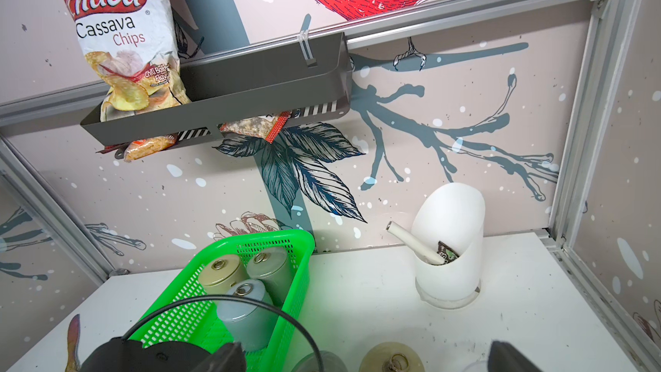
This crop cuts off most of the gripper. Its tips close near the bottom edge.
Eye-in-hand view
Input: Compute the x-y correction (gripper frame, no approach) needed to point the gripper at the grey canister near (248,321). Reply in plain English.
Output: The sideways and vertical offset from the gripper's axis to the grey canister near (248,321) is 18.9 cm left and 25.2 cm down.
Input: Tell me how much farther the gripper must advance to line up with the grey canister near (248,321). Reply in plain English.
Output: Roughly 23.3 cm.
